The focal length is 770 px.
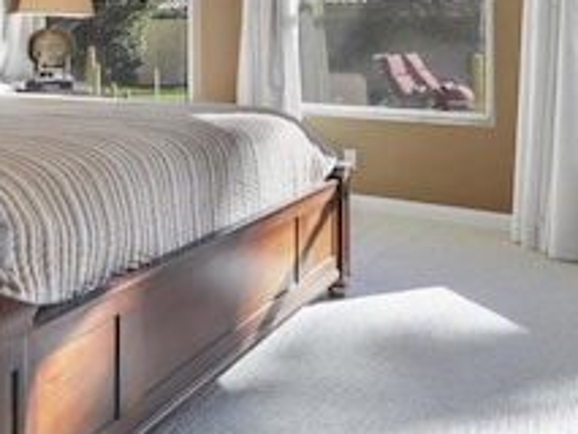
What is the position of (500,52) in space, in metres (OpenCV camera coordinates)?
(1.13, -0.96, 4.78)

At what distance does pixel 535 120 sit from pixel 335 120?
1208 millimetres

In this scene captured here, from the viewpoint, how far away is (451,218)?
4982 millimetres

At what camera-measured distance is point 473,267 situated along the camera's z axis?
4.00 meters

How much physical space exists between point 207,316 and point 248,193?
40 cm

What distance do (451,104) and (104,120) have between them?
10.2 feet

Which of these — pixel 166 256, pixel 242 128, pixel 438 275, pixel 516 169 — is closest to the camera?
pixel 166 256

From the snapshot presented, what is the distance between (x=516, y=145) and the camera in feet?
15.1

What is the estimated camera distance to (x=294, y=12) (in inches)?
195

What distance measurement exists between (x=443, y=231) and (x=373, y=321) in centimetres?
171

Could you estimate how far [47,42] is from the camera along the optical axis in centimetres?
437

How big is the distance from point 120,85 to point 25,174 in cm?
363

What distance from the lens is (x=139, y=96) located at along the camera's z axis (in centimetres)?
501

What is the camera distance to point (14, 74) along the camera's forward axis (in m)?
4.44

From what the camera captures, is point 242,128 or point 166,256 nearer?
point 166,256

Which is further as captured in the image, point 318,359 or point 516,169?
point 516,169

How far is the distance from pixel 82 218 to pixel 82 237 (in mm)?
42

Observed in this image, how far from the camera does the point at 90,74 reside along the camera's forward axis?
15.6 ft

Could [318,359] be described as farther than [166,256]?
Yes

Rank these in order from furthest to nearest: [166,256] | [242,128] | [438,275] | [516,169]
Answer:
[516,169] → [438,275] → [242,128] → [166,256]

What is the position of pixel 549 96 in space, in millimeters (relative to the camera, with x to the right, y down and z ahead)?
(1243, -643, 4384)

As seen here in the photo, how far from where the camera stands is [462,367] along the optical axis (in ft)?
9.07

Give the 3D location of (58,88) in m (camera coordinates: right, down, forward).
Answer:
(-1.32, -0.74, 4.25)
